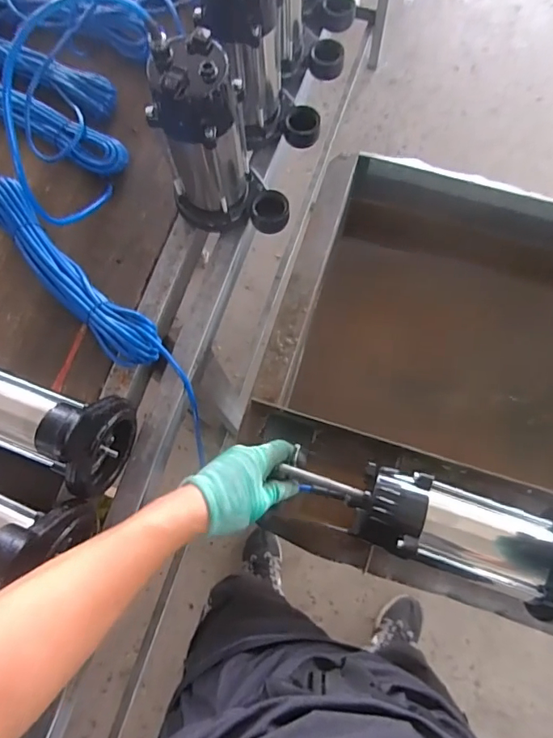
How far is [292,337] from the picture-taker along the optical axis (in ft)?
2.11

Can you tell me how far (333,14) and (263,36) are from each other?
0.27m

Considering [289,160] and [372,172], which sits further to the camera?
[289,160]

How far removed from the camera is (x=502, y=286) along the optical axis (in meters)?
0.77

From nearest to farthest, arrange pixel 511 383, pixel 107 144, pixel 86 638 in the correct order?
1. pixel 86 638
2. pixel 107 144
3. pixel 511 383

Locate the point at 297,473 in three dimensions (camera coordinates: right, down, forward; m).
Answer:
(0.023, 0.119, 0.527)

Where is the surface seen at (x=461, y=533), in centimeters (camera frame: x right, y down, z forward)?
(20.4, 18.2, 51.3)

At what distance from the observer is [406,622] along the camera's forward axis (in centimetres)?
119.5

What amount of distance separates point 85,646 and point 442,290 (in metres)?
0.72

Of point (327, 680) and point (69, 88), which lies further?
point (69, 88)

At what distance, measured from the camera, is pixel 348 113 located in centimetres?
165.6

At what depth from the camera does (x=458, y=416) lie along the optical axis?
2.636 feet

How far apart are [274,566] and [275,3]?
3.849 feet

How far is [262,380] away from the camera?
0.63 m

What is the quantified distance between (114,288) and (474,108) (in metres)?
1.57

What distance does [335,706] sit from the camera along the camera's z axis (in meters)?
0.34

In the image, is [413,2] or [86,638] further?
[413,2]

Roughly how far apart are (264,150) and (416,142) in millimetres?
1146

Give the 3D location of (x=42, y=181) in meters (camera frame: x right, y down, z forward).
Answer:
(-0.365, -0.292, 0.724)

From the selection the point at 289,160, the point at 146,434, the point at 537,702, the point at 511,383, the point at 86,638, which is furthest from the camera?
the point at 289,160

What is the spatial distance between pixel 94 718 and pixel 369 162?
1421 millimetres

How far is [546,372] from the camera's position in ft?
2.54

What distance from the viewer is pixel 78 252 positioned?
67.8 cm
